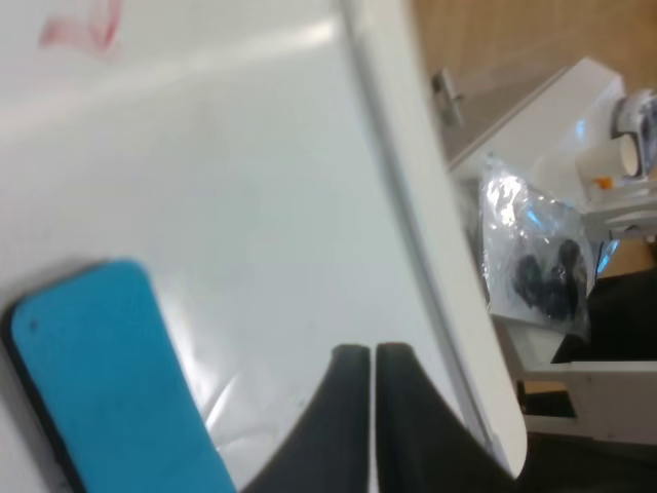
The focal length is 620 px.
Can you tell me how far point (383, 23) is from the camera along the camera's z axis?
1.387 feet

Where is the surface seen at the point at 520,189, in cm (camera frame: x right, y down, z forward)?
(25.1, -6.9, 81.3)

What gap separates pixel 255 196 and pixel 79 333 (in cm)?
11.8

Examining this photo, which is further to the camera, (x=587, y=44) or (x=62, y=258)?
(x=587, y=44)

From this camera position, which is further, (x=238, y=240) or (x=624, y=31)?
(x=624, y=31)

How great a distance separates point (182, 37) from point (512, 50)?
6.587 ft

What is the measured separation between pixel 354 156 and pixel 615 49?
2925mm

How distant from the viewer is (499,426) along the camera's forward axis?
489mm

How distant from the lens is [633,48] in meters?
3.071

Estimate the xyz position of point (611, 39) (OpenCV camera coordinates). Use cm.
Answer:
(127.9, -91.7, 284.1)

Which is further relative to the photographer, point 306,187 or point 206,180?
point 306,187

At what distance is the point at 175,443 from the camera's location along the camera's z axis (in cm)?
25.8

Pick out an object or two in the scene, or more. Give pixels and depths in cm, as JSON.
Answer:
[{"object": "red notes", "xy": [81, 26], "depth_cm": 26.2}, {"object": "whiteboard", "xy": [237, 154], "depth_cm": 31.5}, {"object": "plastic bag", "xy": [533, 258], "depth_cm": 81.6}, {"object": "paper cup", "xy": [616, 154], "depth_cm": 96.0}, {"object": "teal-blue eraser", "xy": [113, 380], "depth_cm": 24.1}]

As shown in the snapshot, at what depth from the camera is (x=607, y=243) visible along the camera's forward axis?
100.3 cm

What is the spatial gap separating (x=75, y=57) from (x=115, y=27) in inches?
1.01

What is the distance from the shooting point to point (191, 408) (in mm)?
265

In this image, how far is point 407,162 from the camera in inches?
16.82

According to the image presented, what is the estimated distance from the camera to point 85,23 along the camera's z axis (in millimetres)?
263
